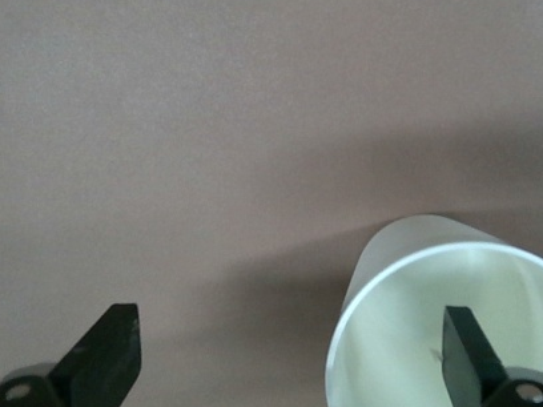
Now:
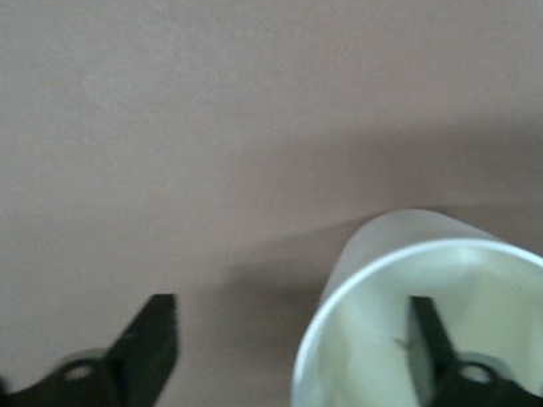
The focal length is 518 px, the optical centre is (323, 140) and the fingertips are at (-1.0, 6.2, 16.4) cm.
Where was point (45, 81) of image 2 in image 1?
[89, 104]
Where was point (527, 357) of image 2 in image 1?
[531, 355]
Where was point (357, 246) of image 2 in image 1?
[374, 251]
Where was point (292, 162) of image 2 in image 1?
[313, 173]
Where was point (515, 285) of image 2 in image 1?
[519, 284]
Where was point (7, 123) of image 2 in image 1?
[54, 141]
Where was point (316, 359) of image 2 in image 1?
[343, 359]
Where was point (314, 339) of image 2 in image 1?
[341, 340]
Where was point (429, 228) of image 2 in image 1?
[439, 232]
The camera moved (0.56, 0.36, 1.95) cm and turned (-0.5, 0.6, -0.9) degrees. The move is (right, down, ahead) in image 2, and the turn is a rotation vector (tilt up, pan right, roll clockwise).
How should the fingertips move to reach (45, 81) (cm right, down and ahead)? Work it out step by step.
Same point in image 1: (89, 104)
Lens distortion: small
With the camera's turn undone = (89, 104) rotated by (0.5, -0.6, 0.9) degrees = (83, 96)
Disparity in x = 83 - 45 = 38 px
Pixels from centre = 83 - 323 = -240 px
Depth = (focal length × move right - pixels from centre × move ahead) / disparity = (518 × 0.56 - (-240) × 1.95) / 38 = (290.08 - (-468)) / 38 = 758.08 / 38 = 19.9 cm
Right of the camera = (x - centre x) × depth / focal length = (45 - 323) × 19.9 / 518 = -10.7 cm
Down from the camera = (y - centre y) × depth / focal length = (81 - 140) × 19.9 / 518 = -2.3 cm
Offset = (right, down, depth) - fingertips = (-10.7, -2.3, 19.9) - (-1.0, 6.2, 16.4) = (-9.7, -8.5, 3.5) cm
Between the fingers? no
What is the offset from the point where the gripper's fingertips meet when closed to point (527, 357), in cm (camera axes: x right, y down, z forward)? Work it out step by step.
Same point in image 1: (531, 355)
Lens distortion: small
With the camera's turn undone = (531, 355) rotated by (0.5, -0.6, 0.9) degrees = (521, 352)
Disparity in x = 521 - 527 = -6 px, too small to triangulate
Depth by eye ≈ 17.1 cm
Right of the camera = (x - centre x) × depth / focal length = (527 - 323) × 17.1 / 518 = 6.7 cm
Down from the camera = (y - centre y) × depth / focal length = (357 - 140) × 17.1 / 518 = 7.2 cm
Offset = (right, down, depth) - fingertips = (6.7, 7.2, 17.1) - (-1.0, 6.2, 16.4) = (7.7, 1.0, 0.7) cm
Between the fingers? no
